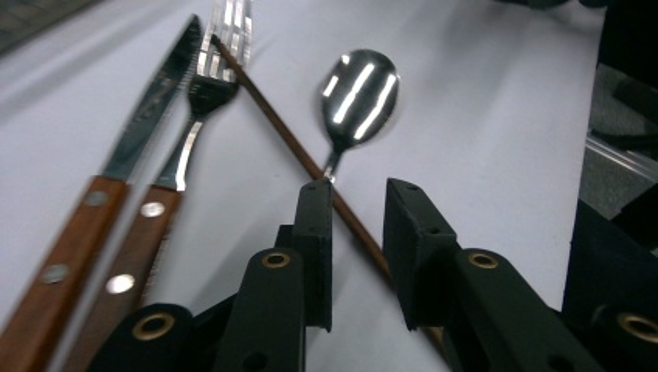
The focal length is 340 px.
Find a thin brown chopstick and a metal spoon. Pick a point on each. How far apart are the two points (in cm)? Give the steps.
Thin brown chopstick: at (280, 126), depth ≈ 15.5 cm
Metal spoon: at (357, 89), depth ≈ 15.6 cm
Offset in the image plane ≈ 4.0 cm
Depth offset = 15.6 − 15.5 = 0.1 cm
Total distance = √(offset in the image plane² + depth offset²) = √(4.0² + 0.1²) = 4.0 cm
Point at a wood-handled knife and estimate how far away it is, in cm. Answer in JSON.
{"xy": [117, 179], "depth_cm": 12.7}
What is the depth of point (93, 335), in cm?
9.9
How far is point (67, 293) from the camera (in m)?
0.104
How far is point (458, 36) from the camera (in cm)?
21.1
